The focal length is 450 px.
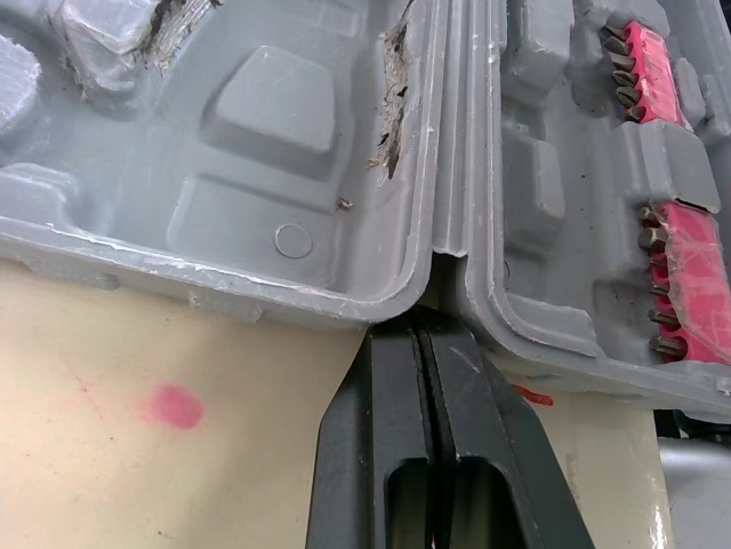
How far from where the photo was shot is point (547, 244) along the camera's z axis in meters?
0.122

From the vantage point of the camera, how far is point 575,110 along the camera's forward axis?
15.2cm

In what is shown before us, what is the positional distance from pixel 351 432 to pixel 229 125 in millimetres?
74

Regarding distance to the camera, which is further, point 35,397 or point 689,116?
point 689,116

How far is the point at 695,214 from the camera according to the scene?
128 millimetres

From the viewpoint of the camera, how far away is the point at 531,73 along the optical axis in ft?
0.448

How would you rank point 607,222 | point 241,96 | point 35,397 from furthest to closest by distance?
point 607,222 > point 241,96 > point 35,397

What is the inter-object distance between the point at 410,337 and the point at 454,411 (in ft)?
0.058

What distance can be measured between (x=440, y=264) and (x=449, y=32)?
0.063 m

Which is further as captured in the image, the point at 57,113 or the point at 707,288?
the point at 707,288

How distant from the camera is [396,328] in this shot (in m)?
0.080

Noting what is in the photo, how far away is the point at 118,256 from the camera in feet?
0.220

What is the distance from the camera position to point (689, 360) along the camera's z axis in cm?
10.7

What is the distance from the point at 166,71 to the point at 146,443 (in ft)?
0.259

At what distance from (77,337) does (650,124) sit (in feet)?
0.530

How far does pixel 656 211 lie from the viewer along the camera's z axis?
126 millimetres

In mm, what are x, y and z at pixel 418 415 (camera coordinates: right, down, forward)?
(7, 19, 63)

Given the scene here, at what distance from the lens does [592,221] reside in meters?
0.136

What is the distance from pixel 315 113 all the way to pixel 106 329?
0.220 feet

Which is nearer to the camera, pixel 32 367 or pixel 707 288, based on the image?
pixel 32 367

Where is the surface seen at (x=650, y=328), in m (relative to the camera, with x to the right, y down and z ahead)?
(0.074, 0.014, 0.118)

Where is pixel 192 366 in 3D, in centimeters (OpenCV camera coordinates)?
(-3.6, 1.8, 9.2)

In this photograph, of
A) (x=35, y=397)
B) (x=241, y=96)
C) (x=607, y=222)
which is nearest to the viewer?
(x=35, y=397)
